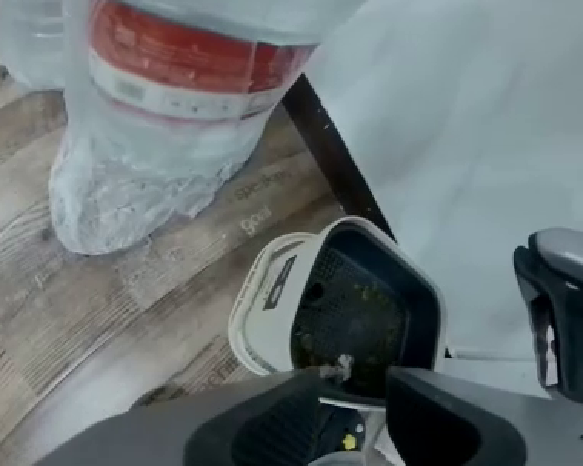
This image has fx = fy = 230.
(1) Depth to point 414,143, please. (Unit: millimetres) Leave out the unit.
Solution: 325
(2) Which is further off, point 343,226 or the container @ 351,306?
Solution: container @ 351,306
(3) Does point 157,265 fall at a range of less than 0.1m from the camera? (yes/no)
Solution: no
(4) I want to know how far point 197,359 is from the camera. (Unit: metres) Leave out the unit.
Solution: 0.283
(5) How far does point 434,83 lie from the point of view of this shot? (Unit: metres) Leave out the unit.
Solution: 0.264
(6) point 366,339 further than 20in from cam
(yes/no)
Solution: no
